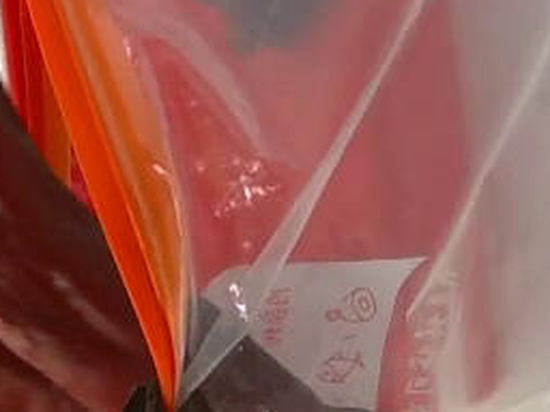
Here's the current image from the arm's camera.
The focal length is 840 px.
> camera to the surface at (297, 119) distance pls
366 mm
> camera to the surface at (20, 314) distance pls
166 mm
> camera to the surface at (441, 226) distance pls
349 mm
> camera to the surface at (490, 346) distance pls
341 mm
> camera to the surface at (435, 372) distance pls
343 mm
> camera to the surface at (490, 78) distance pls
353 mm
